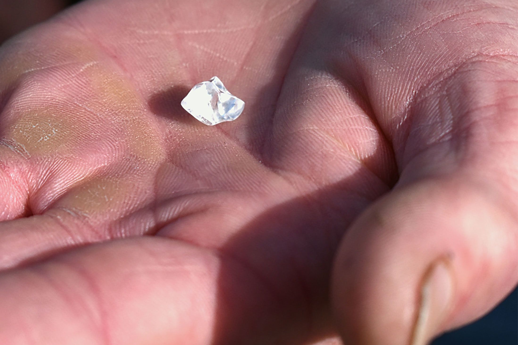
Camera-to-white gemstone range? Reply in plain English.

The white gemstone sits 15.7cm from the camera.

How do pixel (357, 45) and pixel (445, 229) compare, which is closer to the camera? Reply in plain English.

The nearer to the camera, of pixel (357, 45) and pixel (445, 229), is pixel (445, 229).

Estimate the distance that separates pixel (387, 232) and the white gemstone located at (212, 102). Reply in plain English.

The segment joining pixel (387, 232) and the white gemstone located at (212, 102) has a length of 4.8cm.

